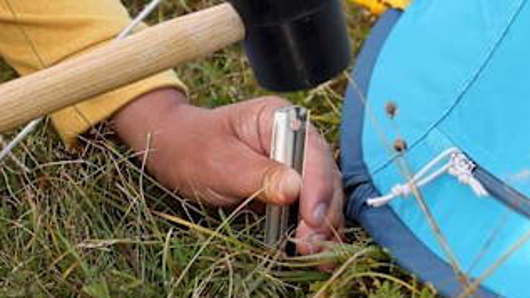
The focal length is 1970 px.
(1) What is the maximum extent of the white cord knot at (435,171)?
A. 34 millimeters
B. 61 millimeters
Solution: B. 61 millimeters
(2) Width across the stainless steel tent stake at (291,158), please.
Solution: 17 millimeters
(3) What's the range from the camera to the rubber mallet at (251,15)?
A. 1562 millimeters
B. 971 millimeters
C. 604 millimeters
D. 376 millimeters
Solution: B. 971 millimeters
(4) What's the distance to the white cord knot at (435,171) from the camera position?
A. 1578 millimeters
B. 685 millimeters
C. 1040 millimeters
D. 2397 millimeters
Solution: C. 1040 millimeters
